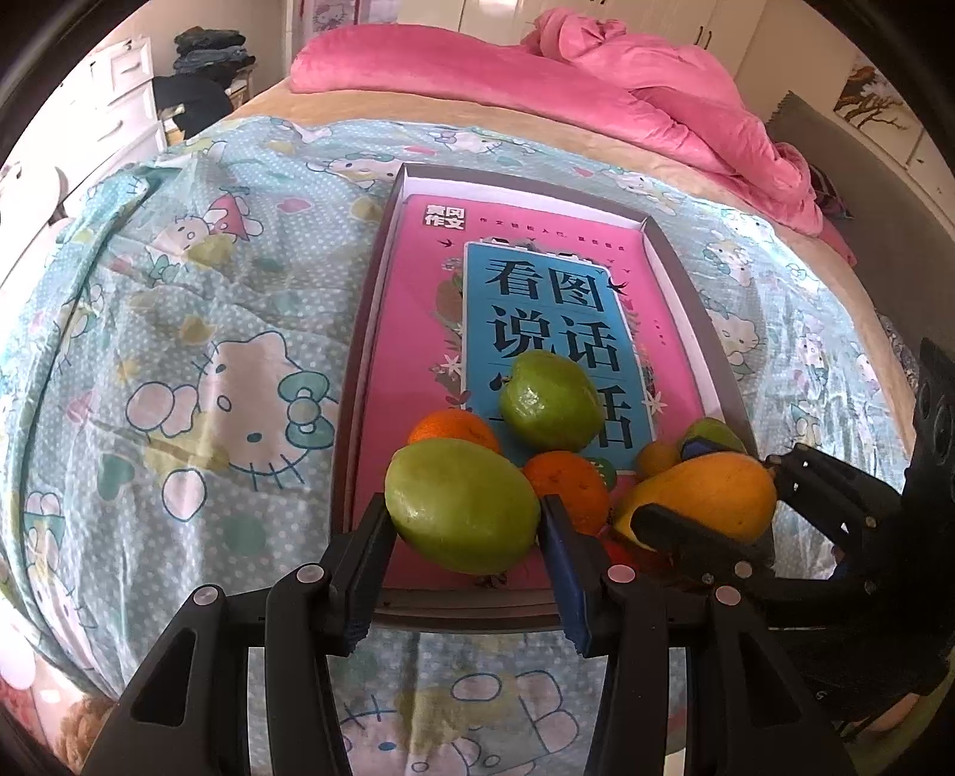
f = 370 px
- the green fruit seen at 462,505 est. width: 1.9 in
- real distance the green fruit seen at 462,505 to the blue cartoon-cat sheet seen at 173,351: 7.8 in
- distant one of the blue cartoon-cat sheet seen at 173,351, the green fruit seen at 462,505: The blue cartoon-cat sheet
